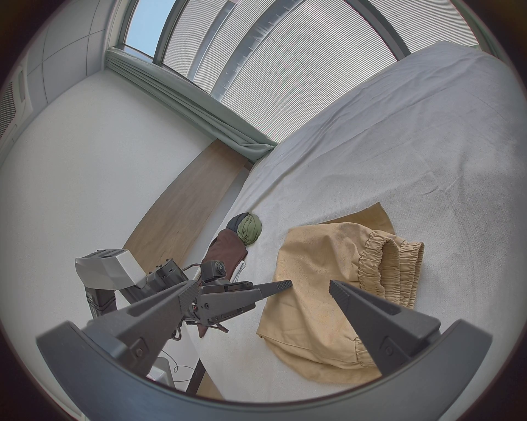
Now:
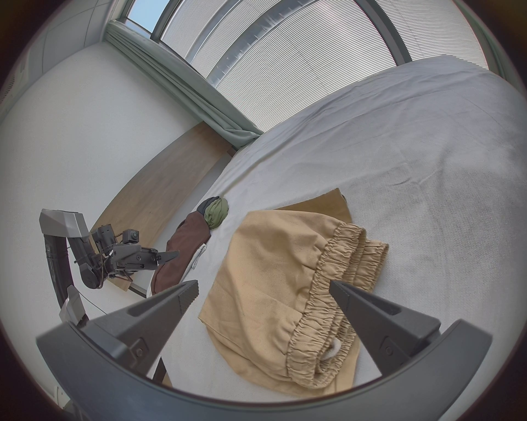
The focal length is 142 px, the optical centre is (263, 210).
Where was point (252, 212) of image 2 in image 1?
[295, 229]
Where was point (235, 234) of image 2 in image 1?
[281, 251]
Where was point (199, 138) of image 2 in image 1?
[216, 155]
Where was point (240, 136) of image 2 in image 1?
[255, 149]
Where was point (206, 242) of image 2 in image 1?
[244, 259]
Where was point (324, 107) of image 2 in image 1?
[337, 114]
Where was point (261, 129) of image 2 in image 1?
[275, 140]
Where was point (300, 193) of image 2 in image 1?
[338, 206]
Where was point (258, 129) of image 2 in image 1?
[272, 141]
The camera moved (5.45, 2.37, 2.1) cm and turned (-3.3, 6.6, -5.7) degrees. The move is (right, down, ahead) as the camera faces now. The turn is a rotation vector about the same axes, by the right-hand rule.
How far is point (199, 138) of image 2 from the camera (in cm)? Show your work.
In image 1: (216, 155)
Lens distortion: too large to triangulate
Estimated depth: about 112.1 cm
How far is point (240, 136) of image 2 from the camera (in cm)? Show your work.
In image 1: (255, 149)
Lens distortion: too large to triangulate
Estimated depth: about 116.5 cm
